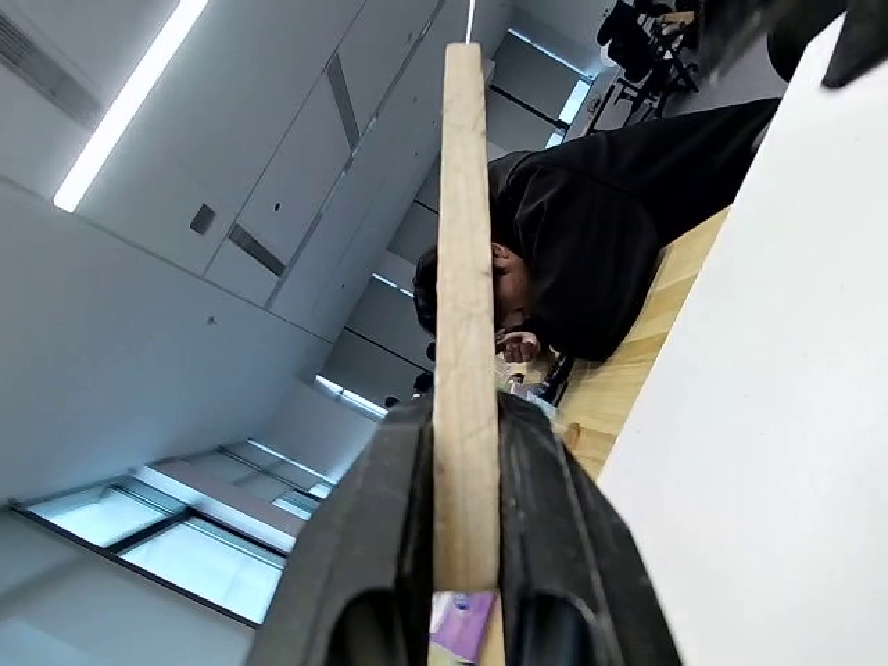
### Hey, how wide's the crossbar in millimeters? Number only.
12

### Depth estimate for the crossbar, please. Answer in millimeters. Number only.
91

